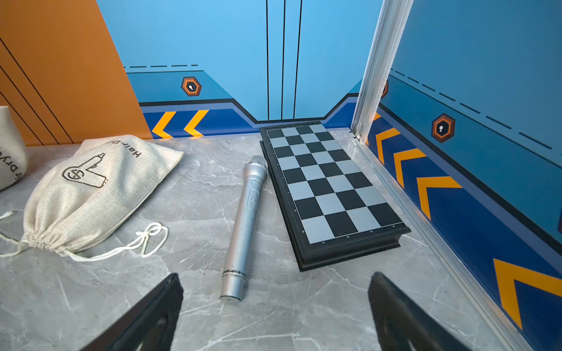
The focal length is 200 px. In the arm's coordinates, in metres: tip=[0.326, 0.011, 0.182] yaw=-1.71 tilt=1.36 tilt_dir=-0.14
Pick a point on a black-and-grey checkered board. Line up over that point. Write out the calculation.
Black-and-grey checkered board: pixel (342, 206)
Going straight down, the gripper lands: below the image
Error right in the image ≈ 0.101 m
Error up in the image ≈ 0.162 m
Image right, in the arm's axes = (cos(yaw), sin(yaw)) = (cos(-1.71), sin(-1.71)) = (-0.139, -0.990)
Image up, in the arm's axes = (-sin(yaw), cos(yaw)) = (0.990, -0.139)
Move = error right × image right + error up × image up = 0.101 × (-0.139, -0.990) + 0.162 × (0.990, -0.139) = (0.146, -0.123) m
New position = tip + move = (0.326, 0.011) + (0.146, -0.123) = (0.472, -0.112) m
Length of the move = √(0.146² + (-0.123)²) = 0.191 m
Already lined up (within 0.02 m)? 0.191 ≥ 0.02, so no
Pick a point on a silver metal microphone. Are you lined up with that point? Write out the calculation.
Silver metal microphone: pixel (235, 278)
Going straight down, the gripper lands: below the image
Error right in the image ≈ -0.050 m
Error up in the image ≈ 0.066 m
Image right, in the arm's axes = (cos(yaw), sin(yaw)) = (cos(-1.71), sin(-1.71)) = (-0.139, -0.990)
Image up, in the arm's axes = (-sin(yaw), cos(yaw)) = (0.990, -0.139)
Move = error right × image right + error up × image up = -0.050 × (-0.139, -0.990) + 0.066 × (0.990, -0.139) = (0.072, 0.040) m
New position = tip + move = (0.326, 0.011) + (0.072, 0.040) = (0.398, 0.051) m
Length of the move = √(0.072² + 0.040²) = 0.082 m
Lined up (within 0.02 m)? 0.082 ≥ 0.02, so no
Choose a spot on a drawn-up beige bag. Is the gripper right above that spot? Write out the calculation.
Drawn-up beige bag: pixel (88, 194)
Going straight down, the gripper lands: below the image
Error right in the image ≈ -0.277 m
Error up in the image ≈ 0.160 m
Image right, in the arm's axes = (cos(yaw), sin(yaw)) = (cos(-1.71), sin(-1.71)) = (-0.139, -0.990)
Image up, in the arm's axes = (-sin(yaw), cos(yaw)) = (0.990, -0.139)
Move = error right × image right + error up × image up = -0.277 × (-0.139, -0.990) + 0.160 × (0.990, -0.139) = (0.197, 0.252) m
New position = tip + move = (0.326, 0.011) + (0.197, 0.252) = (0.523, 0.263) m
Length of the move = √(0.197² + 0.252²) = 0.320 m
Lined up (within 0.02 m)? 0.320 ≥ 0.02, so no
